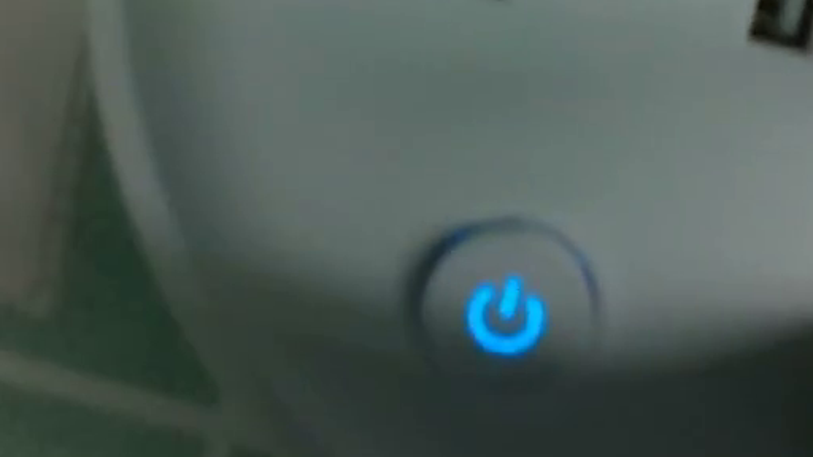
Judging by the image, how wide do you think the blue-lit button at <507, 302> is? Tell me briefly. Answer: Somewhere near 15 mm.
